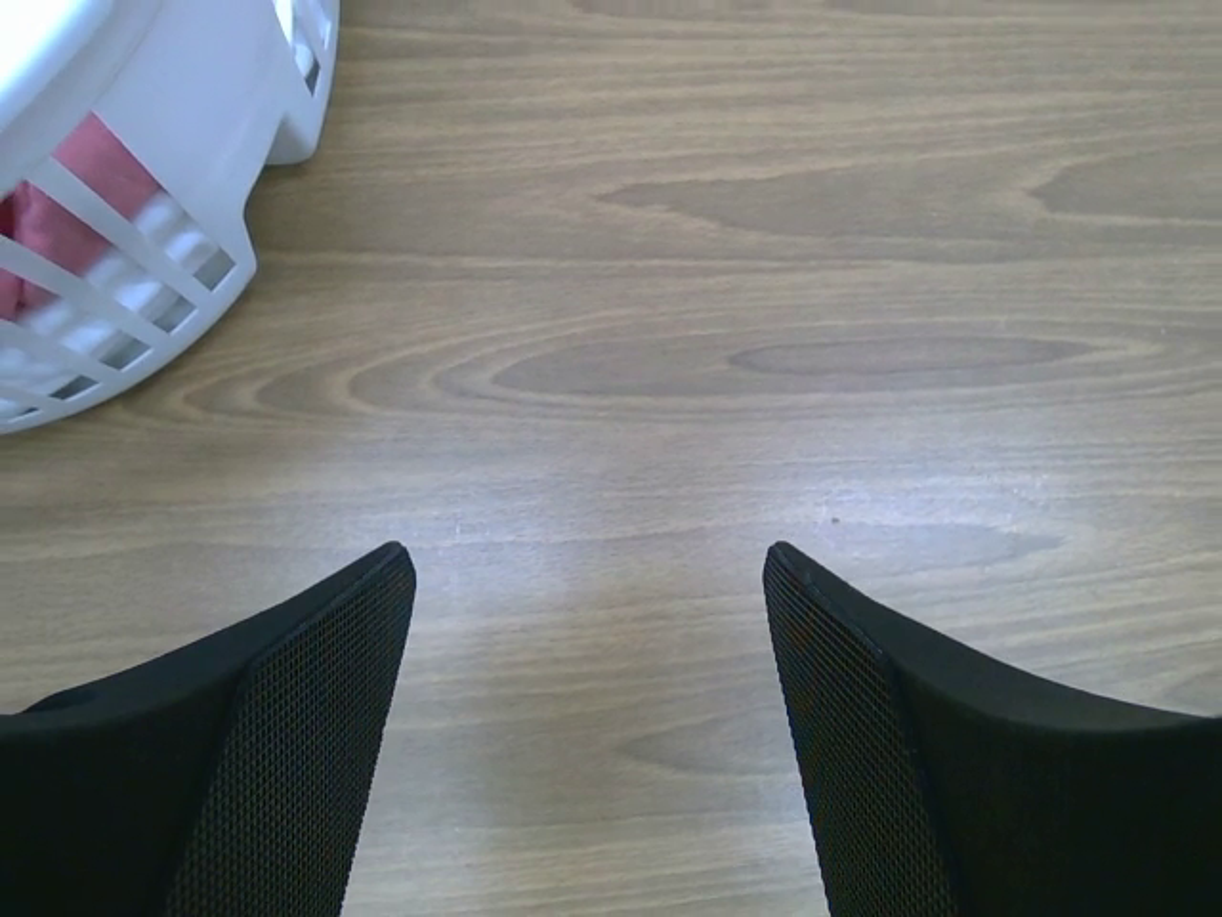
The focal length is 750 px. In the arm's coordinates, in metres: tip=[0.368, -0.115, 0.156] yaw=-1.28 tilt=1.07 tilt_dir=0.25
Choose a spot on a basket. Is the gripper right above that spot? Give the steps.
Basket: pixel (205, 94)
Going straight down, the gripper lands at: (575, 588)
Error right in the image ≈ -0.108 m
Error up in the image ≈ 0.135 m
Image right, in the arm's axes = (cos(yaw), sin(yaw)) = (cos(-1.28), sin(-1.28)) = (0.287, -0.958)
Image up, in the arm's axes = (-sin(yaw), cos(yaw)) = (0.958, 0.287)
Move = error right * image right + error up * image up = -0.108 * (0.287, -0.958) + 0.135 * (0.958, 0.287) = (0.098, 0.142) m
Goal = tip + move = (0.368, -0.115) + (0.098, 0.142) = (0.466, 0.027) m
Distance to move = sqrt(0.098^2 + 0.142^2) = 0.173 m
Lined up (within 0.02 m)? 0.173 >= 0.02, so no
